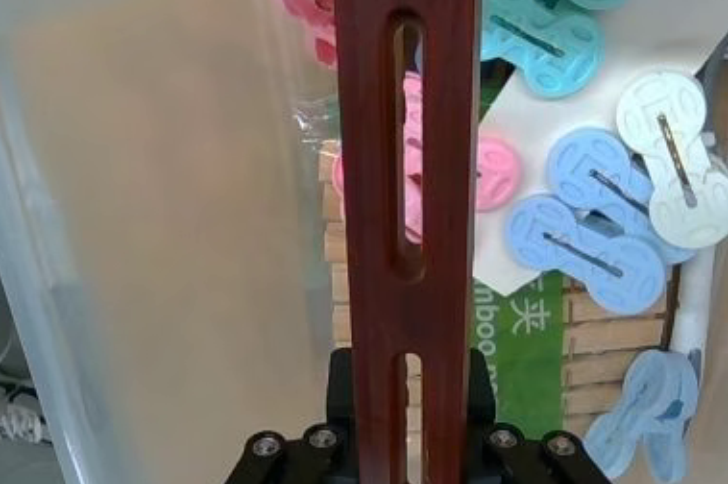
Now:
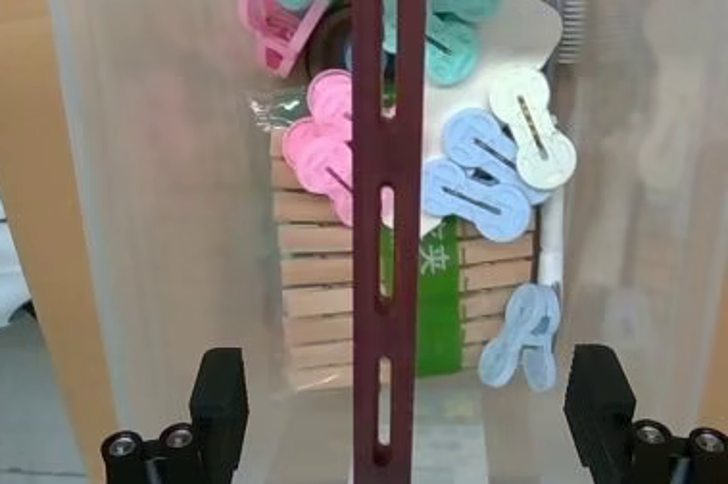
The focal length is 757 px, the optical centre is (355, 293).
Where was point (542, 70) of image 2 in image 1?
[698, 76]
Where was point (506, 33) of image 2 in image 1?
[645, 24]
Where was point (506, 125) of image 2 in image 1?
[638, 155]
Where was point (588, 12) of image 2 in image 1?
out of view
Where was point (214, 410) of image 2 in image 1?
on the gripper
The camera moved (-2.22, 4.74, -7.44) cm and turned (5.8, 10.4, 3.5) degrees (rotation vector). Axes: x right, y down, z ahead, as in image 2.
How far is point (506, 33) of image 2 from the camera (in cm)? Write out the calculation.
Same point in image 1: (645, 24)
Lens distortion: small
Without the rotation = (645, 24) rotated by (-5.8, -10.4, -3.5) degrees = (477, 107)
Disparity in y = 107 − 33 = 74 px
Pixels from centre = 107 − 293 = -186 px
Depth = (focal length × move down − pixels from centre × move ahead) / disparity = (757 × 4.74 − (-186) × (-7.44)) / 74 = (3588.18 − 1383.84) / 74 = 2204.34 / 74 = 29.8 cm
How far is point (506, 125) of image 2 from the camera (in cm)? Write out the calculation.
Same point in image 1: (638, 155)
Lens distortion: small
Without the rotation = (638, 155) rotated by (-5.8, -10.4, -3.5) degrees = (481, 226)
Disparity in y = 226 − 125 = 101 px
Pixels from centre = 226 − 293 = -67 px
Depth = (focal length × move down − pixels from centre × move ahead) / disparity = (757 × 4.74 − (-67) × (-7.44)) / 101 = (3588.18 − 498.48) / 101 = 3089.7 / 101 = 30.6 cm
